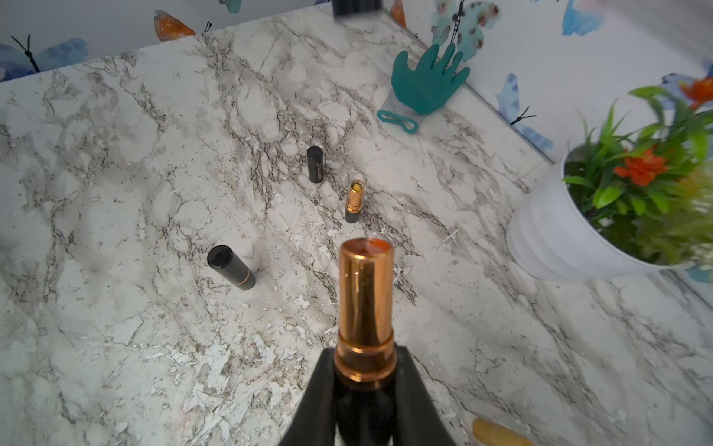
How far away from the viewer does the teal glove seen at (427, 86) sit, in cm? Roughly 43.2 centimetres from the viewpoint.
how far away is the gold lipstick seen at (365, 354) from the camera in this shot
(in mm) 73 millimetres.
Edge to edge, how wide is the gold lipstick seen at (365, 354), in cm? I'd say 1.6 centimetres.
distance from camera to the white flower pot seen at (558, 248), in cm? Depth: 25.1 centimetres.
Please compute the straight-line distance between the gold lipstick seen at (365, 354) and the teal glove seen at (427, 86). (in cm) Around 45.5 centimetres.
